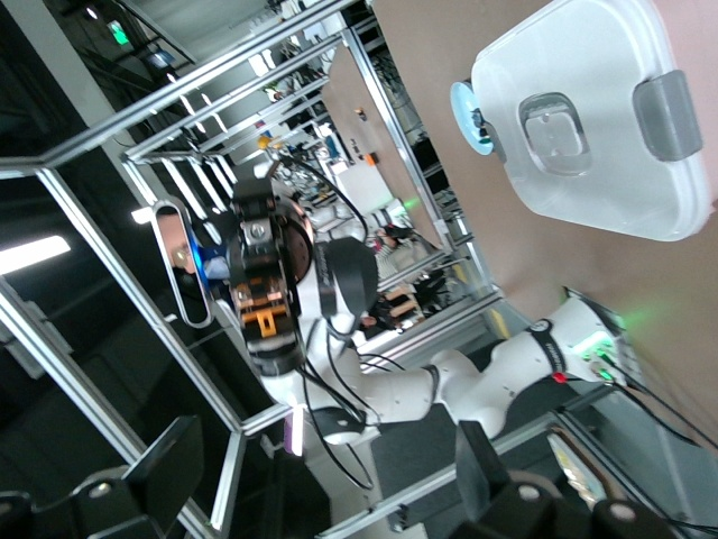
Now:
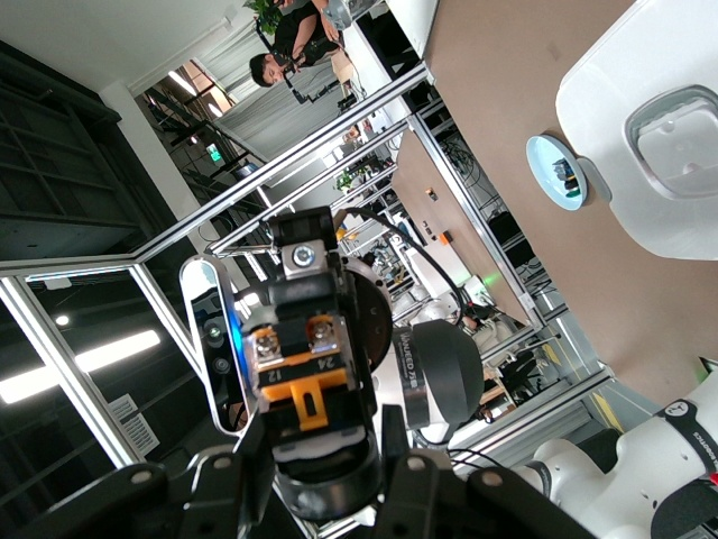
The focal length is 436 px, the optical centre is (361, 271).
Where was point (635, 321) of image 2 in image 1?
[523, 254]
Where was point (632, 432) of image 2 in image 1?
[506, 342]
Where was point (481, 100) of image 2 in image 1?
[415, 34]
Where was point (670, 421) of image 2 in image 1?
[533, 335]
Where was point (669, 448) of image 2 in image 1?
[528, 354]
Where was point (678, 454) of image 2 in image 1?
[534, 358]
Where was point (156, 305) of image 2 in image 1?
[71, 214]
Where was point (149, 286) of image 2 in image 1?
[63, 194]
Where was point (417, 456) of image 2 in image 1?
on the gripper
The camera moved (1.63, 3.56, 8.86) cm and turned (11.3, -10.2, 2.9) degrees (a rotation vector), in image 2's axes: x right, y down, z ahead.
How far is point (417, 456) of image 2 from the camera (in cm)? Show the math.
Match in image 1: it moves with the camera, so can't triangulate
Depth: about 11.9 cm
